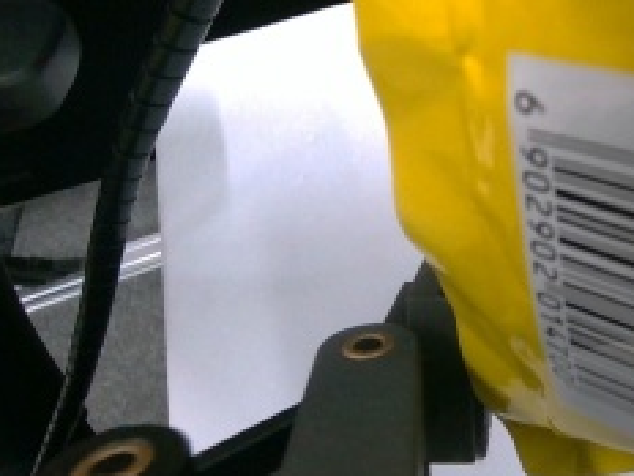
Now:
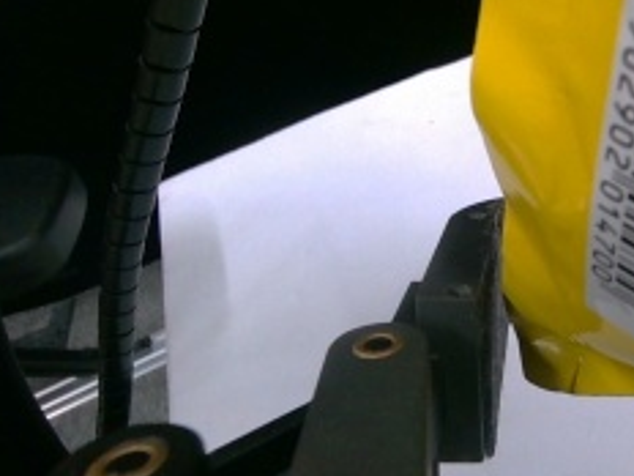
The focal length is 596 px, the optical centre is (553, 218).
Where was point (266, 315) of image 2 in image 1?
[270, 197]
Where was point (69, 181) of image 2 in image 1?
[67, 25]
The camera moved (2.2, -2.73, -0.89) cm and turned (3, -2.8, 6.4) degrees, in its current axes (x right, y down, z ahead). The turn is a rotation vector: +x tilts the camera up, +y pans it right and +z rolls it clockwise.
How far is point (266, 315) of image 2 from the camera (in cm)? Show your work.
In image 1: (270, 197)
Lens distortion: small
With the camera's turn undone = (270, 197) rotated by (-3, 2.8, -6.4) degrees = (306, 258)
Parallax in y = 258 - 315 = -57 px
Pixels from centre = 258 - 218 = 40 px
Depth = (focal length * move down - pixels from centre * move ahead) / parallax = (596 * (-2.73) - 40 * (-0.89)) / (-57) = (-1627.08 - (-35.6)) / (-57) = -1591.48 / (-57) = 27.9 cm
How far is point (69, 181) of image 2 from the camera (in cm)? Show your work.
In image 1: (67, 25)
Lens distortion: small
With the camera's turn undone = (67, 25) rotated by (-3, 2.8, -6.4) degrees = (104, 116)
Parallax in y = 116 - 181 = -65 px
Pixels from centre = 116 - 218 = -102 px
Depth = (focal length * move down - pixels from centre * move ahead) / parallax = (596 * (-2.73) - (-102) * (-0.89)) / (-65) = (-1627.08 - 90.78) / (-65) = -1717.86 / (-65) = 26.4 cm
